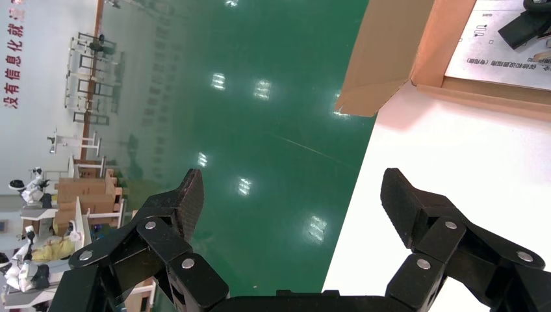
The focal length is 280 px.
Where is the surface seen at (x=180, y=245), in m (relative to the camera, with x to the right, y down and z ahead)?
(-0.032, 0.029, 0.094)

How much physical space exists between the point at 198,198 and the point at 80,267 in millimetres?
67

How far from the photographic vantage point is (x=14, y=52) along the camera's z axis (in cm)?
363.3

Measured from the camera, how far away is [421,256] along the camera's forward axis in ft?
0.283

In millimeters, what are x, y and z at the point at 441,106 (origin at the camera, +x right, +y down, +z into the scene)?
(182, -59, 309)

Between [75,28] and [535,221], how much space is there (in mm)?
5116

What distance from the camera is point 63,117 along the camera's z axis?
4.015 m

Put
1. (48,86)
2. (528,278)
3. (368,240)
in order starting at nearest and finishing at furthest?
1. (528,278)
2. (368,240)
3. (48,86)

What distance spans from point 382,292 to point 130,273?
0.335 metres

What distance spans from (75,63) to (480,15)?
16.081 feet

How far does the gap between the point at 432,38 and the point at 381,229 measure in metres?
0.225

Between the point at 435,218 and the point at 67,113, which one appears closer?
the point at 435,218

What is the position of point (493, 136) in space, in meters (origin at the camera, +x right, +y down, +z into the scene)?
(0.212, -0.022, 0.273)

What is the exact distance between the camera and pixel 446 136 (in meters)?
0.304

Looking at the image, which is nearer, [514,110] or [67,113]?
[514,110]

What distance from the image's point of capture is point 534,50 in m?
0.254

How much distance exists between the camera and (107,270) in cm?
9.2

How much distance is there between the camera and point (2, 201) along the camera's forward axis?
3.664 metres

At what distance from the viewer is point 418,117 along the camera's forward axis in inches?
12.89

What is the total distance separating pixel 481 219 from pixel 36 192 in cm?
405.9

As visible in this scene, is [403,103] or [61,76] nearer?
[403,103]

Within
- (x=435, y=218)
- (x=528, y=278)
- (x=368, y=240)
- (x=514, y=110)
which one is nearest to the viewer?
(x=528, y=278)

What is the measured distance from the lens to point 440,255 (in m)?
0.087
